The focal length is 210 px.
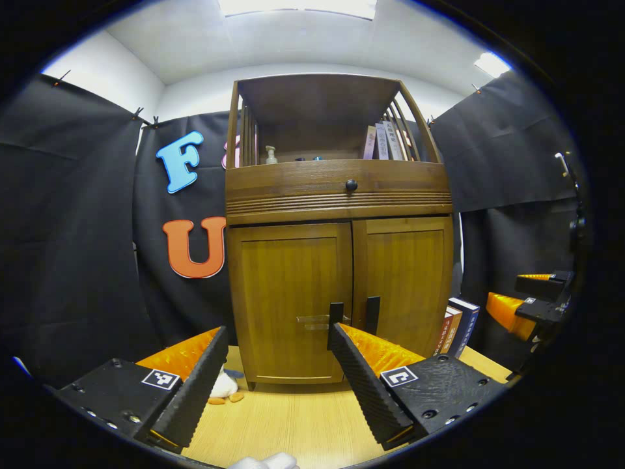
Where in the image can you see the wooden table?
[291,430]

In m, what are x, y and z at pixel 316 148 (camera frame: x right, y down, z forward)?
(0.029, -0.425, 0.839)

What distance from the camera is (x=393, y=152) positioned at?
0.658m

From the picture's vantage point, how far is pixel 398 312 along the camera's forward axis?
466mm

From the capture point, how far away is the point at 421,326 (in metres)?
0.451

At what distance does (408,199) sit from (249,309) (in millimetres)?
474

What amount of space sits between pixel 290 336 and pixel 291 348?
1.84 inches

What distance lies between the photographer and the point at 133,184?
69.0cm

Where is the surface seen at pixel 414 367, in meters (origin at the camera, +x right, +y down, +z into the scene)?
(0.053, 0.072, 0.073)

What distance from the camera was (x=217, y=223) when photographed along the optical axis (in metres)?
0.832

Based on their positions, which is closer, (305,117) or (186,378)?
(186,378)

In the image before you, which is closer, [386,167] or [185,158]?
[386,167]

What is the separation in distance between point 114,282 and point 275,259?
2.316 feet

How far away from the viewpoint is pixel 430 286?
0.450m

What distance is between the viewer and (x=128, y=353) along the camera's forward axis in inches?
18.32

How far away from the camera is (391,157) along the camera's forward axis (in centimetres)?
66.7

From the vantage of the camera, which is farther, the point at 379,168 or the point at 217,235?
the point at 217,235

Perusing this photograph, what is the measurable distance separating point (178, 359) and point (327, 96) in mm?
860
